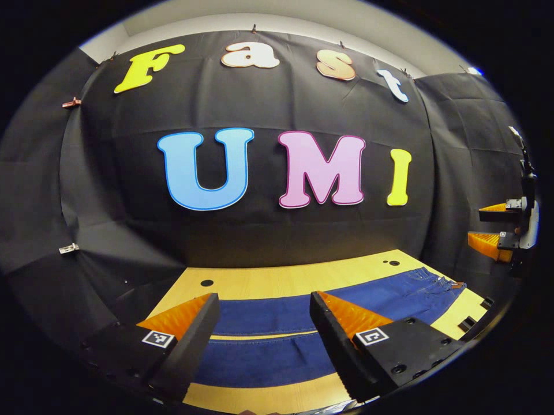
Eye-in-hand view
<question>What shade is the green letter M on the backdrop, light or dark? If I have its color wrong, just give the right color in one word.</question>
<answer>Pink.</answer>
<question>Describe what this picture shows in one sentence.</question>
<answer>A fisheye view shows gripper jaws with orange parts over a pair of blue jeans on a light wooden table, with colorful letters on a black cloth backdrop behind it.</answer>
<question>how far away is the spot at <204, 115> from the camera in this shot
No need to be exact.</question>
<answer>Depth: 485 mm.</answer>
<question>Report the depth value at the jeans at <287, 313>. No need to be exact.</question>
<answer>The jeans at <287, 313> sit about 425 mm away.</answer>
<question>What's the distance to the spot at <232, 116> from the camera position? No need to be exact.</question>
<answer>The depth is 506 mm.</answer>
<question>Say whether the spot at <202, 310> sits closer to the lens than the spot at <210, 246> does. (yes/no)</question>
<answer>yes</answer>
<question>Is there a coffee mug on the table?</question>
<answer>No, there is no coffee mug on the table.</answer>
